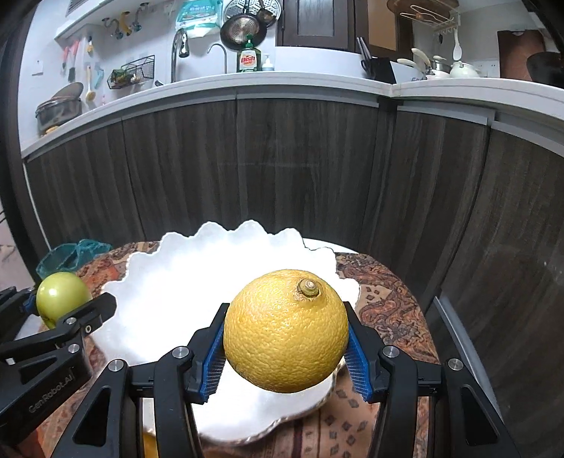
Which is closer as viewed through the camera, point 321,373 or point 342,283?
point 321,373

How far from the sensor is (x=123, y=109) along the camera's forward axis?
0.537m

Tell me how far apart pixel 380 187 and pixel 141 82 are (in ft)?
4.402

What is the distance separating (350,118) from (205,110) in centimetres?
40.6

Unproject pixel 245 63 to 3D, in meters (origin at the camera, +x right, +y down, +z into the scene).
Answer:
(-0.166, -0.753, 0.847)

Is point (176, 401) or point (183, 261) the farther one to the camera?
point (183, 261)

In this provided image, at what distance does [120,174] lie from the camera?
0.657 meters

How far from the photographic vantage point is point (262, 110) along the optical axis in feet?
1.882

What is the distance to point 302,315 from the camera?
7.0 centimetres

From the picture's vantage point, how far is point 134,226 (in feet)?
2.493

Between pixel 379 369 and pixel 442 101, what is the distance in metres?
0.483

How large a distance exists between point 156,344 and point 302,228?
0.592 m

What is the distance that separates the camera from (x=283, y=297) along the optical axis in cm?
7.4

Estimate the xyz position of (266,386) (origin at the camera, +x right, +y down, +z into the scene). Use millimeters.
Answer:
(-6, 54, 67)

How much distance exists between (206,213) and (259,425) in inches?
26.81

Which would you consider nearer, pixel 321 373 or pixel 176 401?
pixel 176 401

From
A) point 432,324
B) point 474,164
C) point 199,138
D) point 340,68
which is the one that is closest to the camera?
point 474,164

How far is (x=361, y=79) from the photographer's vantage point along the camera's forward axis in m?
0.499

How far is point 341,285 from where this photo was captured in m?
0.234

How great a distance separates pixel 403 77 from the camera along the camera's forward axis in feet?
2.785

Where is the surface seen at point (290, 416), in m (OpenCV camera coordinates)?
(0.006, 0.125, 0.117)

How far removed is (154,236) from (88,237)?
41.6 centimetres

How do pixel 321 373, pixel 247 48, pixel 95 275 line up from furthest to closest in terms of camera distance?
pixel 247 48, pixel 95 275, pixel 321 373
